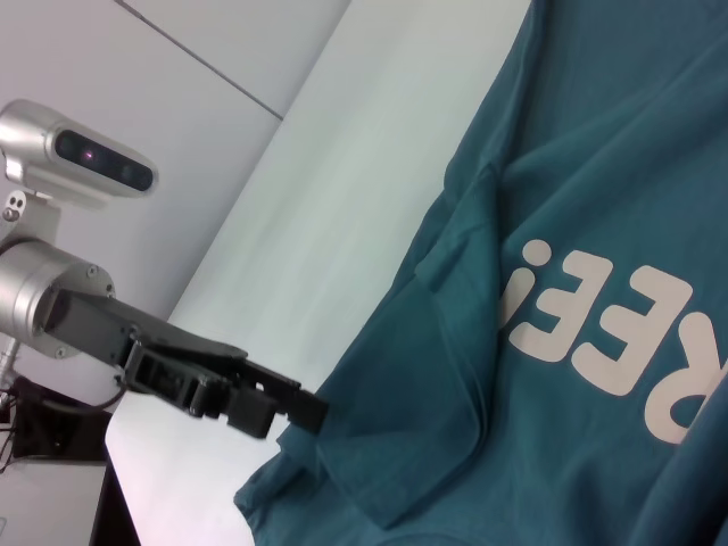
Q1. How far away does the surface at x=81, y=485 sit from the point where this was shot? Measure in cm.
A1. 169.8

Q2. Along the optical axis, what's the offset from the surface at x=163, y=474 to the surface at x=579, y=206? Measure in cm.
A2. -26.6

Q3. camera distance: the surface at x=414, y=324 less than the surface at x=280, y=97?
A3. Yes

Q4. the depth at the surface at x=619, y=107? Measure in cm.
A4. 35.0

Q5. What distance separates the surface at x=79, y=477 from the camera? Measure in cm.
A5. 170.0

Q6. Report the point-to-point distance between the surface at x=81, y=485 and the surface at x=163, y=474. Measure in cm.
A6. 127.1

